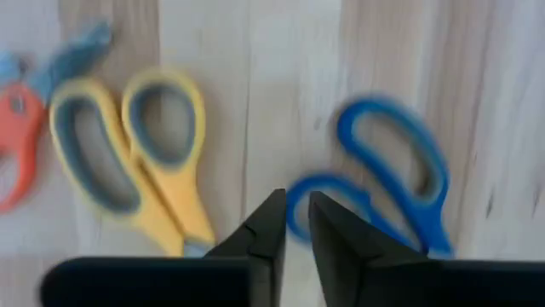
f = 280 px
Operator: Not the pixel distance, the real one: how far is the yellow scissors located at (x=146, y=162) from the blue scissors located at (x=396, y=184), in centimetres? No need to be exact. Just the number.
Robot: 13
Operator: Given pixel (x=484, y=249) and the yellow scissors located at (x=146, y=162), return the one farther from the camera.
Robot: pixel (x=484, y=249)
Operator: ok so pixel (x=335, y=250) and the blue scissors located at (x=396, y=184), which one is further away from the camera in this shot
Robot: blue scissors located at (x=396, y=184)
